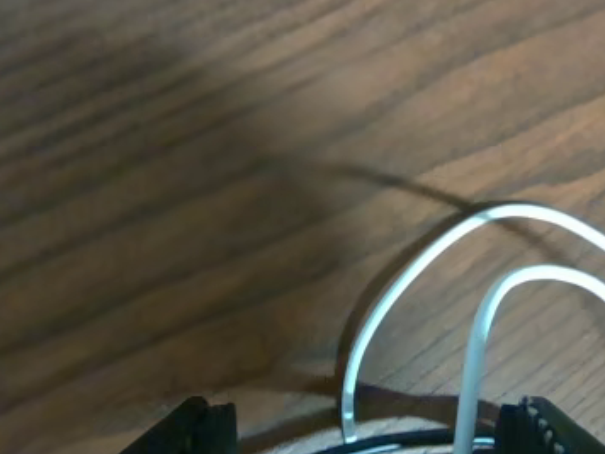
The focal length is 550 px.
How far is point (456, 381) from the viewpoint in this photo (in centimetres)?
14.6

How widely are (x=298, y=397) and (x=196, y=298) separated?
0.036 metres

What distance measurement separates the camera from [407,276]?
0.486ft

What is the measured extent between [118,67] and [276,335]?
80 mm

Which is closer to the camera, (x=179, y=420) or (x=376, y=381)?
(x=179, y=420)

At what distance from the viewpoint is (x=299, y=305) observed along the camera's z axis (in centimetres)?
14.5

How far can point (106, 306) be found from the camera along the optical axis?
141 millimetres

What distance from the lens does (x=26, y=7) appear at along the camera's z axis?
0.489 feet

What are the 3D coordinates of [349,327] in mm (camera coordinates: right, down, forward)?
(13, 26, 145)

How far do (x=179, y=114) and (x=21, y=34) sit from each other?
0.043 meters

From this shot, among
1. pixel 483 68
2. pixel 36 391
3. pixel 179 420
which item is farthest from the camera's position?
pixel 483 68

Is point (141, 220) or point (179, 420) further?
point (141, 220)

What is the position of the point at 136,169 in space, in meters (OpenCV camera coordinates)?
(-0.041, -0.015, 0.146)

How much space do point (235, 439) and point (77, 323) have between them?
4.7cm

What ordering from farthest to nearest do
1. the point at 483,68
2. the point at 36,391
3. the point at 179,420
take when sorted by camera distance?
the point at 483,68
the point at 36,391
the point at 179,420

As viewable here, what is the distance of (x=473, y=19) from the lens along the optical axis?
0.526 ft

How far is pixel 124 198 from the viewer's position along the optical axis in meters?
0.145

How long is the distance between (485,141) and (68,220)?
0.113 metres

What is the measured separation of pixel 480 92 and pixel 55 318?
0.128m

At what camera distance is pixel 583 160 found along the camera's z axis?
158 mm

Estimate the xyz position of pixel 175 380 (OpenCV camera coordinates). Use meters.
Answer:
(-0.031, 0.038, 0.140)

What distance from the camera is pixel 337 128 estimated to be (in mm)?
152

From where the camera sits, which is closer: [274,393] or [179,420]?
[179,420]
